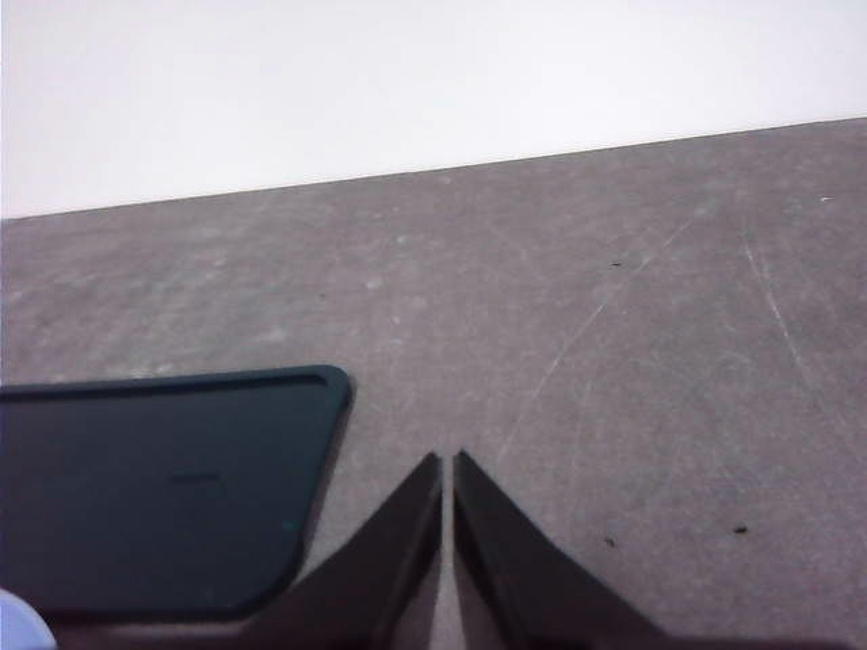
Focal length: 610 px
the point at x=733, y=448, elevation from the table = 0.0 centimeters
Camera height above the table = 21.6 centimeters
